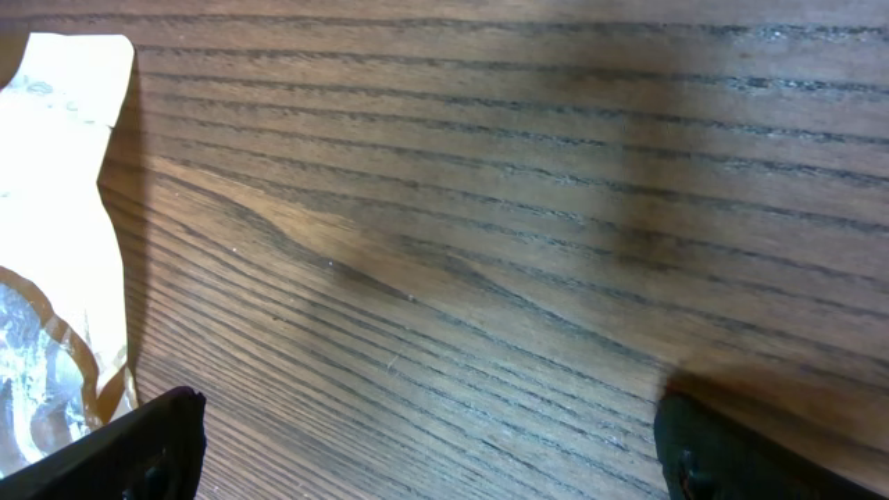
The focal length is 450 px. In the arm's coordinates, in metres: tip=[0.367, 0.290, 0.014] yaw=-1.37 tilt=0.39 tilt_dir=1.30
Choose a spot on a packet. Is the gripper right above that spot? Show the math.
Packet: at (65, 377)
Going straight down, the gripper lands at: (468, 366)
Error right in the picture ≈ -0.134 m
Error up in the picture ≈ -0.022 m
Picture right, in the arm's axes = (cos(yaw), sin(yaw)) = (cos(-1.37), sin(-1.37)) = (0.199, -0.980)
Picture up, in the arm's axes = (-sin(yaw), cos(yaw)) = (0.980, 0.199)
Move = error right × picture right + error up × picture up = -0.134 × (0.199, -0.980) + (-0.022) × (0.980, 0.199) = (-0.048, 0.127) m
New position = tip + move = (0.367, 0.290) + (-0.048, 0.127) = (0.319, 0.417) m
Length of the move = √((-0.048)² + 0.127²) = 0.136 m
Lined up (within 0.02 m)? 0.136 ≥ 0.02, so no
